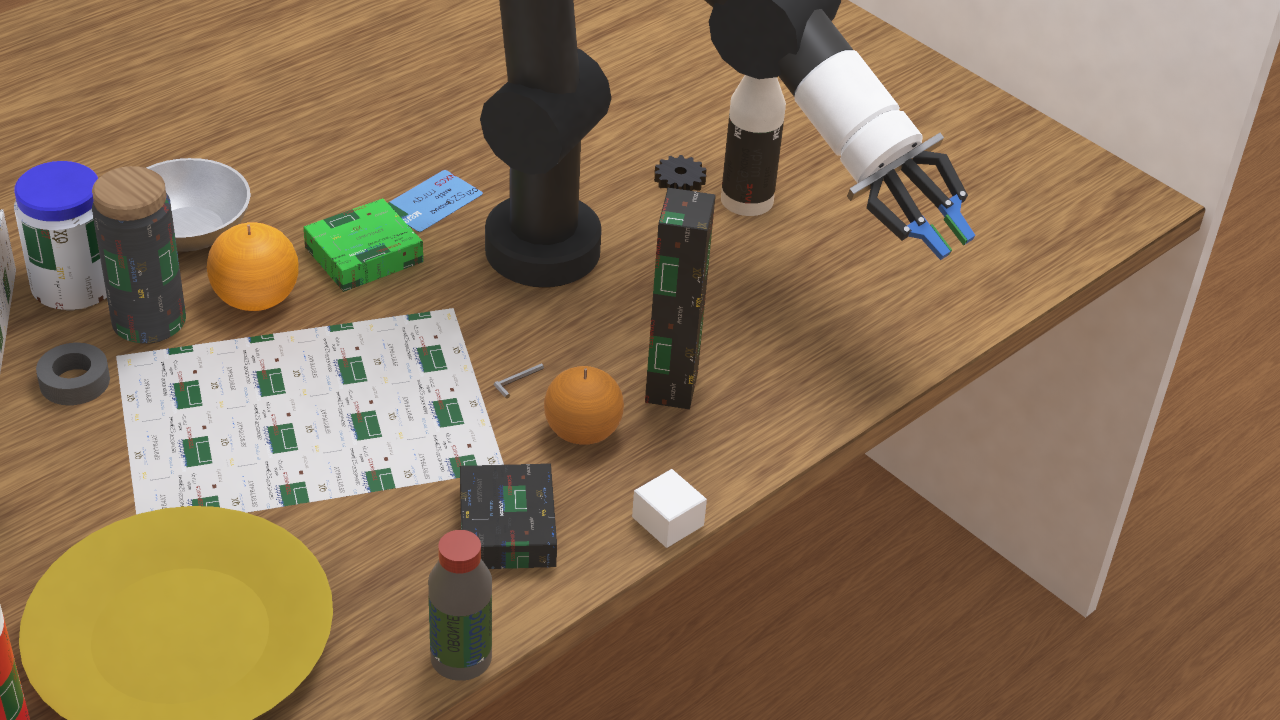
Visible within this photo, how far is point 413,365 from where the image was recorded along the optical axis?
168.8cm

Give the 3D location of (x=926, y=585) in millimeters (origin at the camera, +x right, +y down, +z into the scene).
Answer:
(348, 274, 2353)

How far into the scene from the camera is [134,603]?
146.9cm

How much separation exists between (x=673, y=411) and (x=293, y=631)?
1.289 feet

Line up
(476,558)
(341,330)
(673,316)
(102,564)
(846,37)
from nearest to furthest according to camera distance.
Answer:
(476,558), (102,564), (673,316), (341,330), (846,37)

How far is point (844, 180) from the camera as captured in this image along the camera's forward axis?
1923 millimetres

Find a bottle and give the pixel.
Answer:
[753,146]

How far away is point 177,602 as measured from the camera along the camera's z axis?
1.472 meters

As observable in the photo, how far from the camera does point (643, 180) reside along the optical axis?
1905 mm

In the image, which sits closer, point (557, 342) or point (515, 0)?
point (515, 0)

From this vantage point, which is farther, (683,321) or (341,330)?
(341,330)

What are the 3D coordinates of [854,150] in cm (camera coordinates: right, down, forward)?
(17.5, -17.1, 157.8)

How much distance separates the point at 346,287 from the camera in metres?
1.754

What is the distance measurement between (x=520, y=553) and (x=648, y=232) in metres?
0.444

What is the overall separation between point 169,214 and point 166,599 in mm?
341

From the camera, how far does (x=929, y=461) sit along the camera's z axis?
7.949 ft

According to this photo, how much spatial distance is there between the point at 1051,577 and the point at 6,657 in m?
1.394

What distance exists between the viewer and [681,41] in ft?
6.868

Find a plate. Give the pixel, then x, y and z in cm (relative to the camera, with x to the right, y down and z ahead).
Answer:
(176, 619), at (-34.9, 19.6, 146.0)
